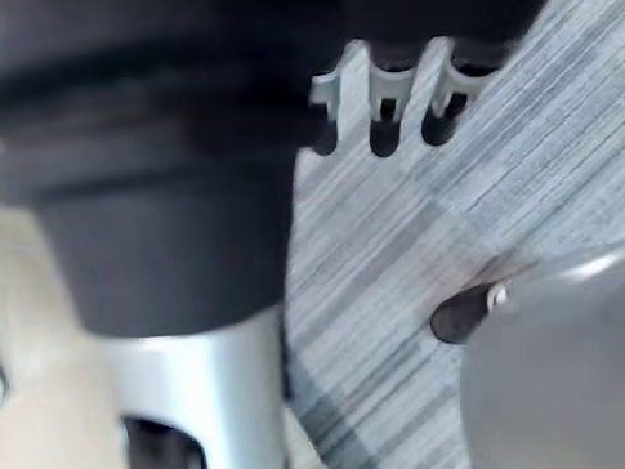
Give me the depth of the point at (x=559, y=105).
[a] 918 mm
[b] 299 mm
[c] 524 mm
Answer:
c
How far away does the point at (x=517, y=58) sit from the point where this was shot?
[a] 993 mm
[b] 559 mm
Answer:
b
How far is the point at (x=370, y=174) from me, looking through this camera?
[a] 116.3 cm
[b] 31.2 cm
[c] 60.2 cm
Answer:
c
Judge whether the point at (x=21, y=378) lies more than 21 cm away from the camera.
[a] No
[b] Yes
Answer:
b
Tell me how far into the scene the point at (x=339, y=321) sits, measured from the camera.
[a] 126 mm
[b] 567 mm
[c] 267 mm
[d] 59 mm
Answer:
b
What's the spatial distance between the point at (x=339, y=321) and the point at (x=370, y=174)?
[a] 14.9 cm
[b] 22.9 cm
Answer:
b
